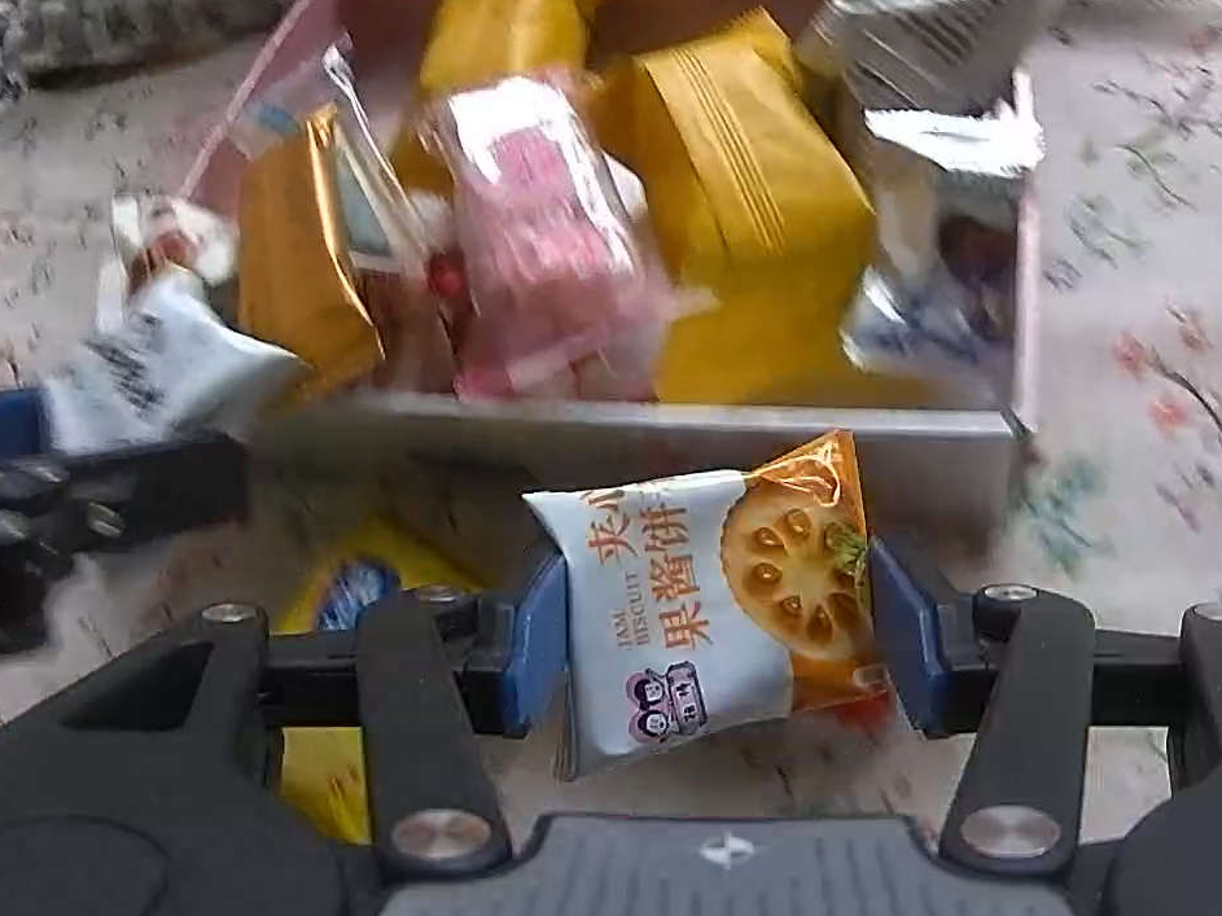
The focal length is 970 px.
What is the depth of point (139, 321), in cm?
18.0
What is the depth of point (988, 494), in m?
0.19
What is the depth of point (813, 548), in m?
0.14
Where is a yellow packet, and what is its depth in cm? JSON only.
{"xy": [763, 217], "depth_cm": 21.5}
